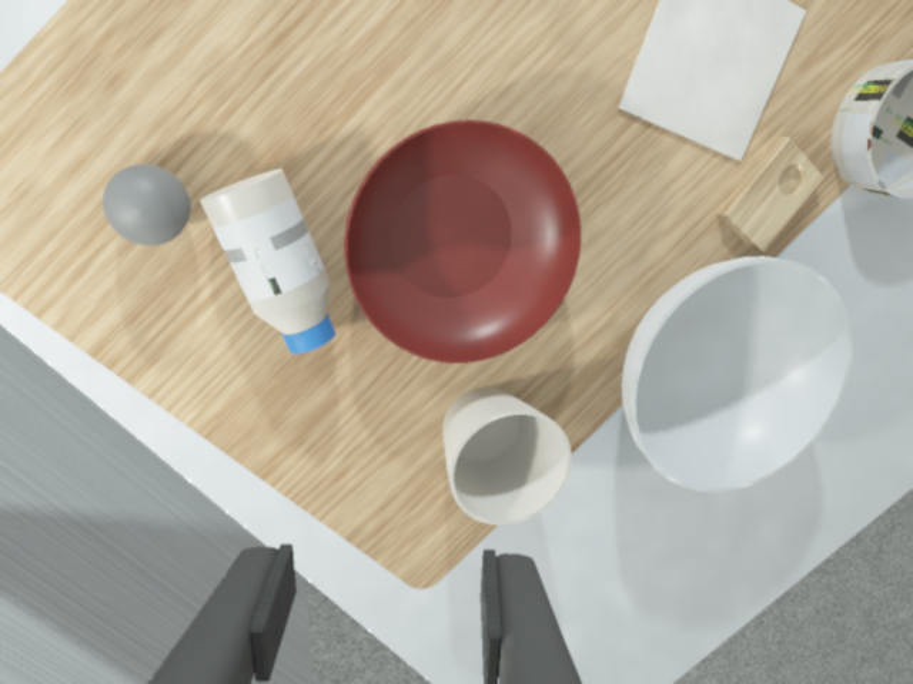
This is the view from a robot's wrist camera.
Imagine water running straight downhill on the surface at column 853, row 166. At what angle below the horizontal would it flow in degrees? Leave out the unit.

88

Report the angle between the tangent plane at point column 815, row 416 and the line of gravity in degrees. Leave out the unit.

9

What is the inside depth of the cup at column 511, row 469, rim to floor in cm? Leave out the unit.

6.3

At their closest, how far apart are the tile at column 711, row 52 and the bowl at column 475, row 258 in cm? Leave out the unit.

7.2

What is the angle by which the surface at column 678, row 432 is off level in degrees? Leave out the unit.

44

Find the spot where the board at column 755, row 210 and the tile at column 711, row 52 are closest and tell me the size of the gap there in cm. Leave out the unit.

1.3

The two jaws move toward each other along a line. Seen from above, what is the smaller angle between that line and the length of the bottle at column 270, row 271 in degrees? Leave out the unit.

69

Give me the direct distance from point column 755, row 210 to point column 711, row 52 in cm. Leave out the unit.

11.3

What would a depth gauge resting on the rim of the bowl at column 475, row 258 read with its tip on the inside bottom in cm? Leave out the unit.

3.7

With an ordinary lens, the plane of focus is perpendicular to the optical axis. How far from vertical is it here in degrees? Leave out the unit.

66

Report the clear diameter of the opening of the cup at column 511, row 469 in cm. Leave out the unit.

7.7

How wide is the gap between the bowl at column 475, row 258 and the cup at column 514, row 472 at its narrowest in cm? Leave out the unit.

3.0

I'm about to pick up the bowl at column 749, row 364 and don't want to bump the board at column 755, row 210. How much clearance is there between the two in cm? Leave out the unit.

2.1

